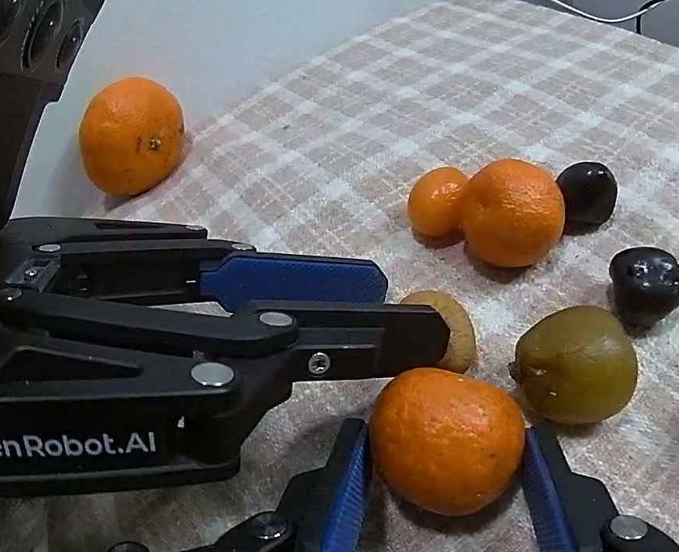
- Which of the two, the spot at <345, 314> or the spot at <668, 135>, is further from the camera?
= spot at <668, 135>
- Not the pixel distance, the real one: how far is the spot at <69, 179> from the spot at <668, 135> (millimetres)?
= 367
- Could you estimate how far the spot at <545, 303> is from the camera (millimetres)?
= 150
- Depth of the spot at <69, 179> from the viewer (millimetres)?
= 305
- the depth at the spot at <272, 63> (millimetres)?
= 341
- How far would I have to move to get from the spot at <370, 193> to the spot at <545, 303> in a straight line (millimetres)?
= 94
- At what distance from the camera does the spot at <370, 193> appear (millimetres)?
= 211
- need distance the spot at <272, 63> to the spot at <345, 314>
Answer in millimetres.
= 291
